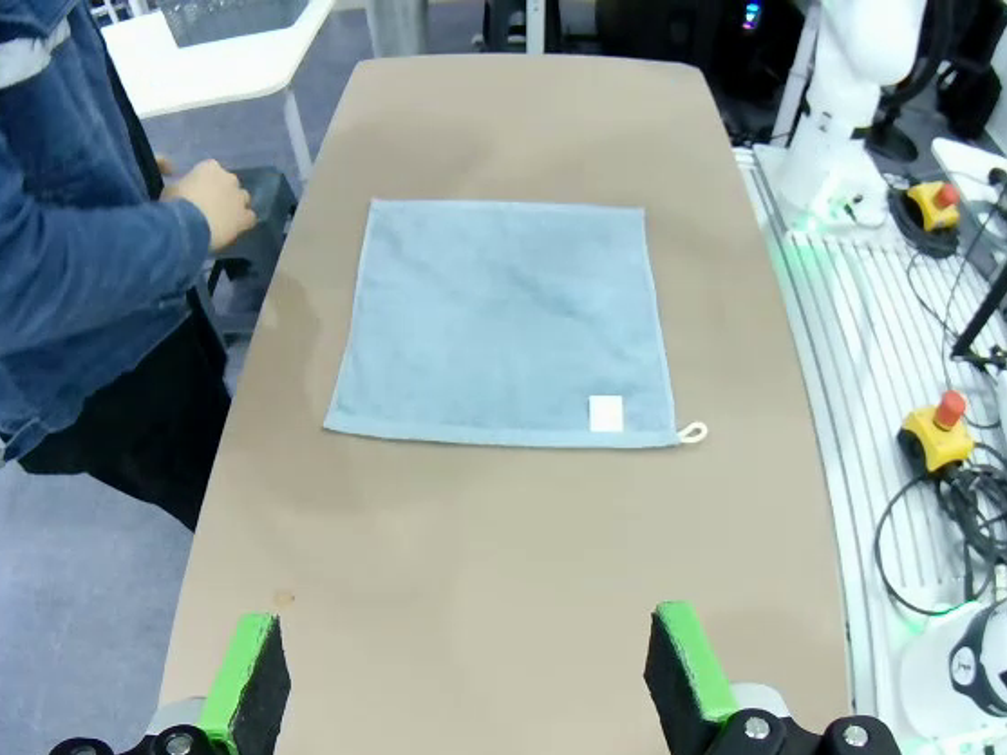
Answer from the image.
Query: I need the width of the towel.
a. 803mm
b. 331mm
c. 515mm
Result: b. 331mm
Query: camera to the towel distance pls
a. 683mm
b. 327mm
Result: a. 683mm
